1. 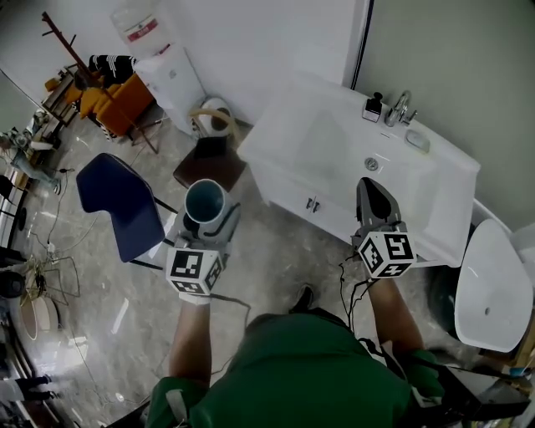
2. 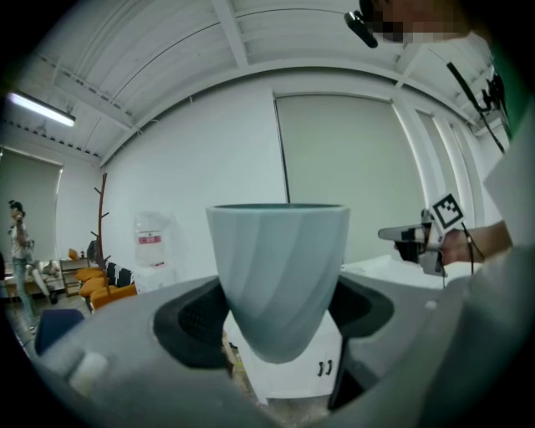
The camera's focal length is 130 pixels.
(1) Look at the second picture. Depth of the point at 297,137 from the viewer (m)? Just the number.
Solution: 1.094
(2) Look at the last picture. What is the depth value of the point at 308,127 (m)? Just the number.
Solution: 1.092
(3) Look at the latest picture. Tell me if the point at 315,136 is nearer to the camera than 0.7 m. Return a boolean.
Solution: False
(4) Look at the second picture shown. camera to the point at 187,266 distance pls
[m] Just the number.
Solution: 0.980
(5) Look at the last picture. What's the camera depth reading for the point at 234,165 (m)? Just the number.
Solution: 1.001
